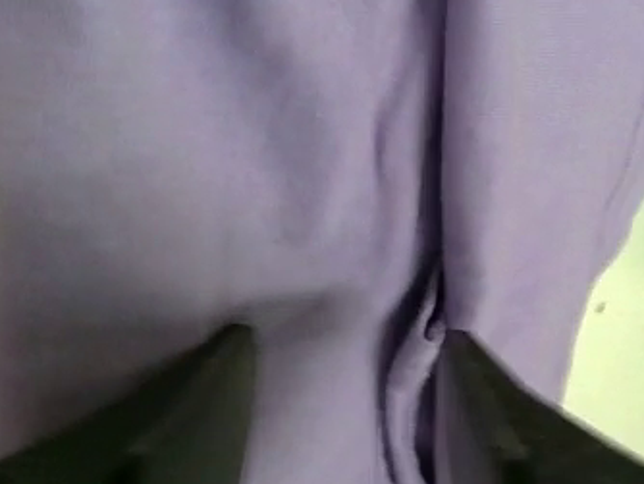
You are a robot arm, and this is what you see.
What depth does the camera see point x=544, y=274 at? approximately 20.7 centimetres
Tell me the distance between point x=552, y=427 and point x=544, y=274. approximately 12.1 centimetres
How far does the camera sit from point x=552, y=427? approximately 9.1 centimetres
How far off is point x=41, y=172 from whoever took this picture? approximately 11.2 centimetres
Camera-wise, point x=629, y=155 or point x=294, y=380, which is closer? point x=294, y=380
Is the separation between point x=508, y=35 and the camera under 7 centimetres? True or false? false
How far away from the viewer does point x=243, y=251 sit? approximately 14.3 centimetres
